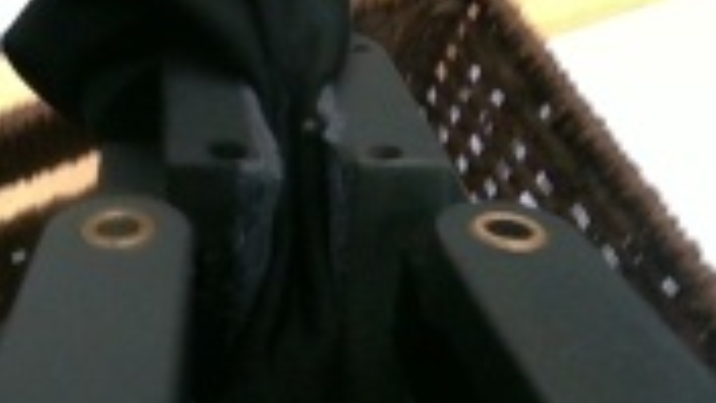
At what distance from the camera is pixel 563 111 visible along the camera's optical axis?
0.806 feet

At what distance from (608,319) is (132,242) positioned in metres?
0.039

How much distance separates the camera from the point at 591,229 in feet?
0.807

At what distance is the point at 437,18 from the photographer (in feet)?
0.865

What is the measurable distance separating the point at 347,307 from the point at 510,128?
18.3 cm

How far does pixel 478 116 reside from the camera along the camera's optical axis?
0.272m

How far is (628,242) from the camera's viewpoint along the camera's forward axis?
236 millimetres

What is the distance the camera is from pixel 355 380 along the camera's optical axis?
8.6 cm

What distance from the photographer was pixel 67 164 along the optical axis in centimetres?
22.9

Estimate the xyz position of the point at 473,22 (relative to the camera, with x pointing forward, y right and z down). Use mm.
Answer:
(260, 32, -51)

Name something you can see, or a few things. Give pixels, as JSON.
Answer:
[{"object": "black garment", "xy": [185, 34]}]

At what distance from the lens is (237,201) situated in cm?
8.4

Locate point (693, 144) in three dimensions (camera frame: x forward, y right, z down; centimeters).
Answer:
(39.3, 13.6, -2.4)
